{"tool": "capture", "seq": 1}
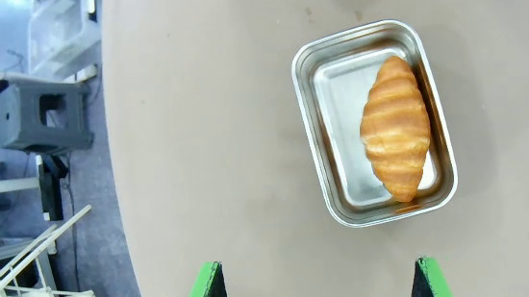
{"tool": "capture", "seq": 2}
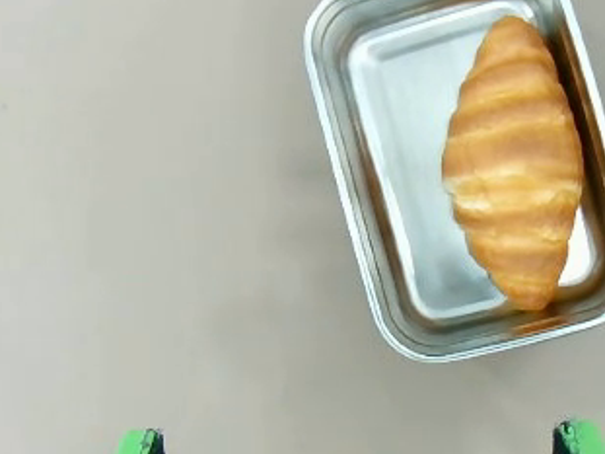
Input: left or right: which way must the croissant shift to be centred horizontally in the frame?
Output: left
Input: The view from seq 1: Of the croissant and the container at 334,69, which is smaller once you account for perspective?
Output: croissant
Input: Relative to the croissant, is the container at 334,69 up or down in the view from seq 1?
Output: up
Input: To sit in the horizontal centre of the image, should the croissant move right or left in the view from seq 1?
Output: left
